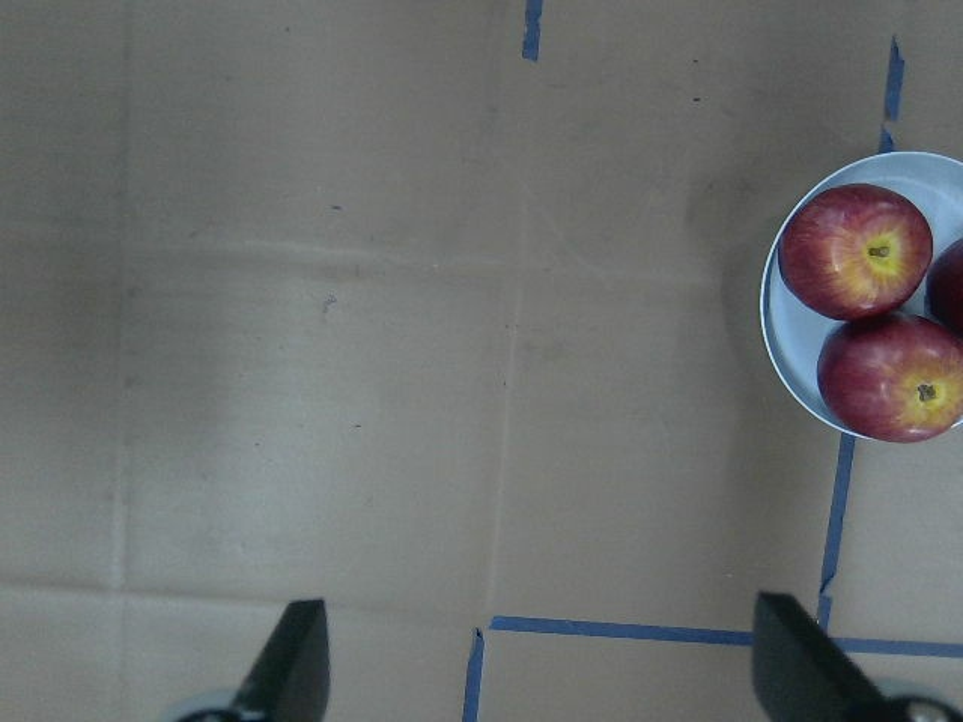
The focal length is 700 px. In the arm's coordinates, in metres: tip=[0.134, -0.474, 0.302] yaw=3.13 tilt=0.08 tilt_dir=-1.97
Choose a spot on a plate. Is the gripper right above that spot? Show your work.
Plate: pixel (790, 354)
Spot straight below the gripper: (491, 431)
Error right in the image ≈ 0.196 m
Error up in the image ≈ 0.047 m
Image right, in the arm's axes = (cos(yaw), sin(yaw)) = (cos(3.13), sin(3.13)) = (-1.000, 0.012)
Image up, in the arm's axes = (-sin(yaw), cos(yaw)) = (-0.012, -1.000)
Move = error right · image right + error up · image up = 0.196 · (-1.000, 0.012) + 0.047 · (-0.012, -1.000) = (-0.197, -0.045) m
Target = tip + move = (0.134, -0.474) + (-0.197, -0.045) = (-0.063, -0.519) m
Distance to move = √((-0.197)² + (-0.045)²) = 0.202 m
Lined up (within 0.02 m)? 0.202 ≥ 0.02, so no
